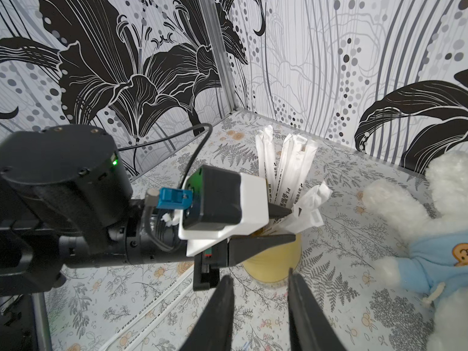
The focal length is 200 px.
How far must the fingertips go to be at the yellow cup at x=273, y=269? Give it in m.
0.221 m
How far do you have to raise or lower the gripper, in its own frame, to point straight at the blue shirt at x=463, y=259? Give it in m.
Down 0.131 m
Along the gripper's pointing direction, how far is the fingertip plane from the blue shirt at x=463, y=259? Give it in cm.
13.1 cm
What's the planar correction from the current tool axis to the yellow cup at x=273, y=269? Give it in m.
Right 0.016 m, down 0.168 m
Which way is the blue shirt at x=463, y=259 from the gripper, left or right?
Right
